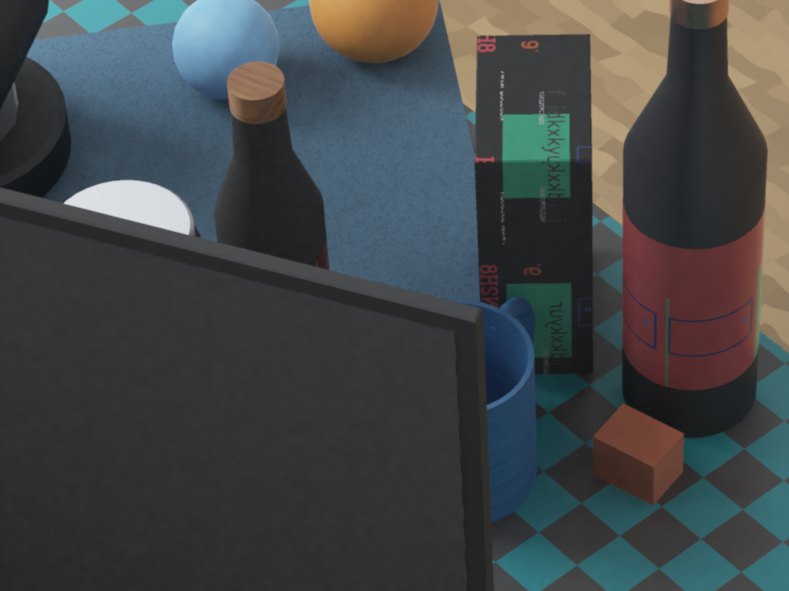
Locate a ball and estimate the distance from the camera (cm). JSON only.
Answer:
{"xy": [222, 42], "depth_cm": 202.2}

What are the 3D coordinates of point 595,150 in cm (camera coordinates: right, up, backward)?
(17.7, 12.7, -291.0)

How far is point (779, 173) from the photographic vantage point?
9.448ft

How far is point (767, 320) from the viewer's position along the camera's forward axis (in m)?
2.758

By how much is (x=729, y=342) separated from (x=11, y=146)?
46.9cm

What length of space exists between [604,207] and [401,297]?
1.575 metres

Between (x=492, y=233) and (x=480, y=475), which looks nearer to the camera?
(x=480, y=475)

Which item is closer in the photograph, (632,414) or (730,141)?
(730,141)

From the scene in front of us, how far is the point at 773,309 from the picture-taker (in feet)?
9.076

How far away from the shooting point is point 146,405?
1404mm

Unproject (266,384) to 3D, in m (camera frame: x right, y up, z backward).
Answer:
(-0.052, -0.037, -1.363)

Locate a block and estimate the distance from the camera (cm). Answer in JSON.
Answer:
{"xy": [638, 454], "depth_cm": 180.9}

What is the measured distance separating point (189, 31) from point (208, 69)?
0.026m

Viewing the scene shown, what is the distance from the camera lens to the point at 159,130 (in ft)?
6.737

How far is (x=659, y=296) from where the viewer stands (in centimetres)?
178.4

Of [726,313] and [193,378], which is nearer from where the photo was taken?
[193,378]

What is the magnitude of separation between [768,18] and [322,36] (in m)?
1.033

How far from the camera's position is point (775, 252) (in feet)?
9.230

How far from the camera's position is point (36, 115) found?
6.615 ft
